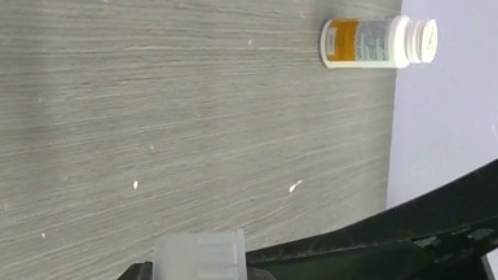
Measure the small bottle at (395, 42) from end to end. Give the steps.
Actual size ≈ 11.1 cm
Opposite edges: (321, 42), (436, 42)
Size in the image = 436 − 321 = 115 px
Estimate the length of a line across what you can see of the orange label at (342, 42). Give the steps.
Actual size ≈ 4.2 cm
Opposite edges: (342, 18), (342, 60)
Size in the image = 60 − 18 = 42 px
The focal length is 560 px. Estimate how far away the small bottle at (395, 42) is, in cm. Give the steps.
Distance from the camera = focal length × actual size ÷ size in the image = 560 × 11.1 ÷ 115 = 54.1 cm
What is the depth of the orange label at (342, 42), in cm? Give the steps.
Distance from the camera = focal length × actual size ÷ size in the image = 560 × 4.2 ÷ 42 = 56.0 cm
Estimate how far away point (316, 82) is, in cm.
58.4
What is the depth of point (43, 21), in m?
0.310
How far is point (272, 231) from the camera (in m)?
0.552
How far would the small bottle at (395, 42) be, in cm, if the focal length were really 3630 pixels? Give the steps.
Distance from the camera = focal length × actual size ÷ size in the image = 3630 × 11.1 ÷ 115 = 350.4 cm
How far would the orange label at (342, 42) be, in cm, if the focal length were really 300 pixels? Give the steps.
Distance from the camera = focal length × actual size ÷ size in the image = 300 × 4.2 ÷ 42 = 30.0 cm
